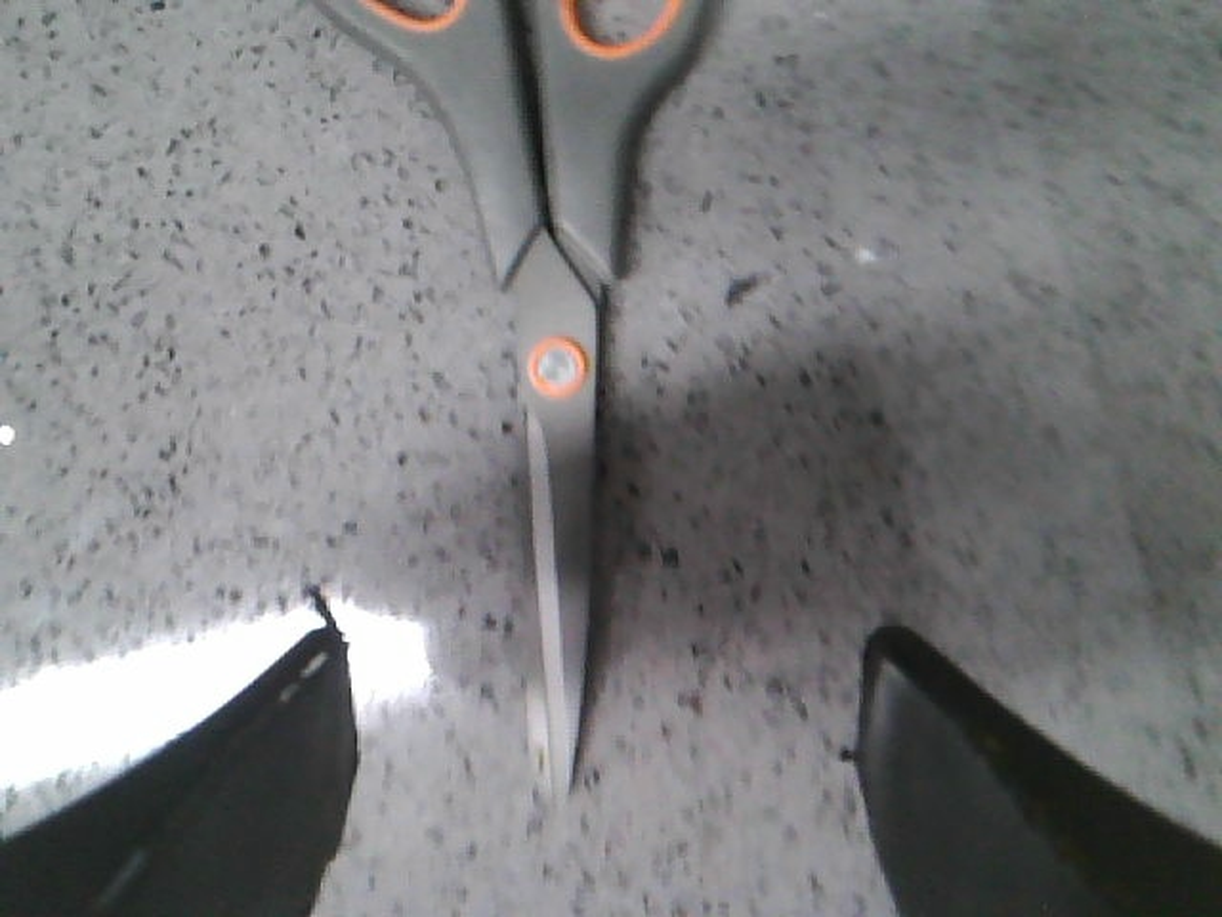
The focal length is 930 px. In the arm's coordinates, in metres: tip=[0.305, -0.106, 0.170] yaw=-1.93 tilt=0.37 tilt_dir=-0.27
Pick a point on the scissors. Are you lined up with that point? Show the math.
Scissors: pixel (545, 106)
Where the gripper would land: (632, 604)
Gap right in the picture ≈ -0.013 m
Gap up in the picture ≈ 0.094 m
Picture right, in the arm's axes = (cos(yaw), sin(yaw)) = (cos(-1.93), sin(-1.93)) = (-0.352, -0.936)
Picture up, in the arm's axes = (-sin(yaw), cos(yaw)) = (0.936, -0.352)
Move = gap right * picture right + gap up * picture up = -0.013 * (-0.352, -0.936) + 0.094 * (0.936, -0.352) = (0.093, -0.021) m
New position = tip + move = (0.305, -0.106) + (0.093, -0.021) = (0.398, -0.127) m
Distance to move = sqrt(0.093^2 + (-0.021)^2) = 0.095 m
Lined up (within 0.02 m)? 0.095 >= 0.02, so no
